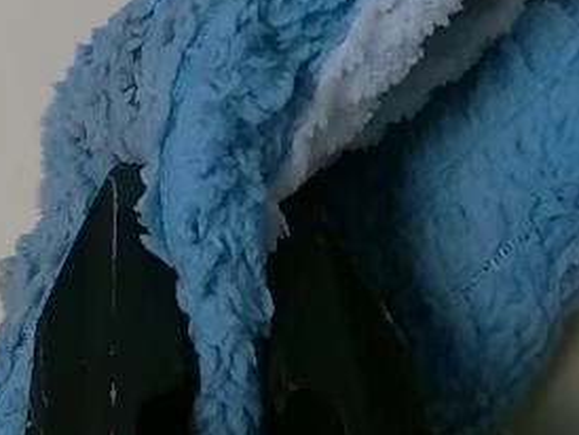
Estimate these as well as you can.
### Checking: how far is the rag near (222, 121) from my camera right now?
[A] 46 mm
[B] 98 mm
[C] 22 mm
B

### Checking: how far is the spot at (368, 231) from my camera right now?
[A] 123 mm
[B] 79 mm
A

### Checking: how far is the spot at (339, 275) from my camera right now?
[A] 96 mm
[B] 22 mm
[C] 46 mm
A

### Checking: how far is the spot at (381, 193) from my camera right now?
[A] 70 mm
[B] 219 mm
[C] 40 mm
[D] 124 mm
D

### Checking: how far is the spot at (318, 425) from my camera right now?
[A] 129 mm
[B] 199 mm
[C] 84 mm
C

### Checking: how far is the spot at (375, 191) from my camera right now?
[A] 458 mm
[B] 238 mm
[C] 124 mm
C

